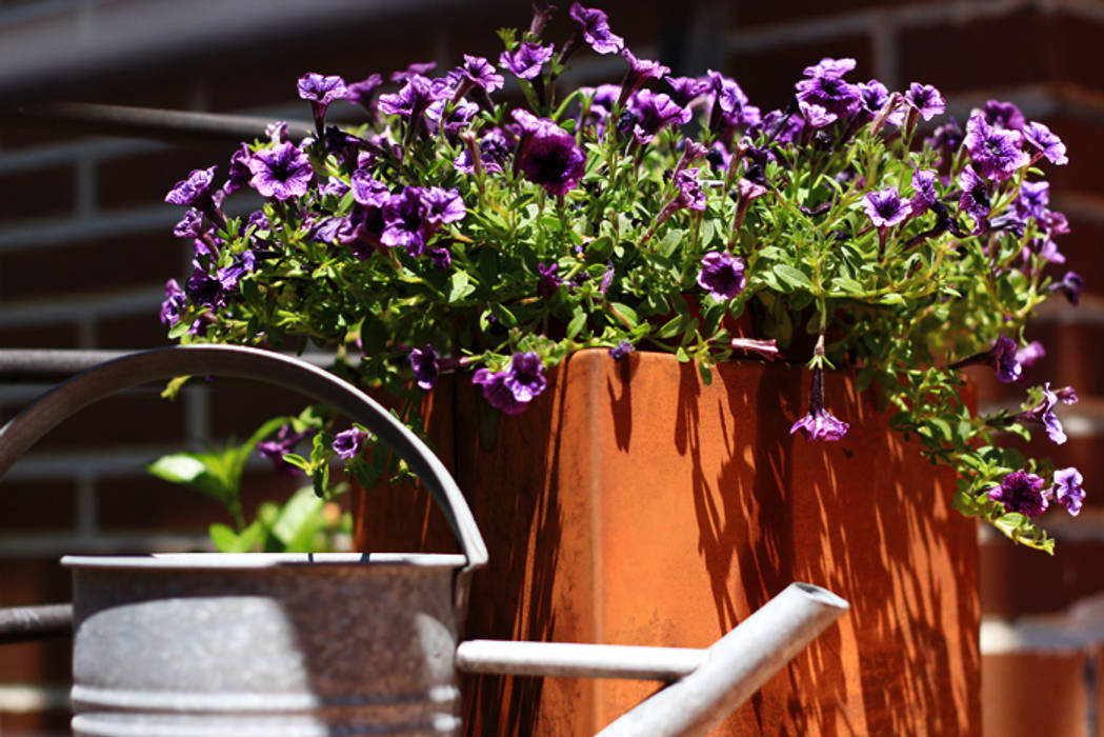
How wide does the hand have to open to take the purple flower at pixel (548, 155)?
=> 3.2 centimeters.
Estimate the actual length of the watering can rim at pixel (266, 559).
=> 19.1 centimeters.
How much distance separates the camera from the watering can rim at pixel (266, 559)?
=> 88.9 centimeters.
Before I go further, how long is the purple flower at pixel (548, 155)?
=> 5.0 centimeters.
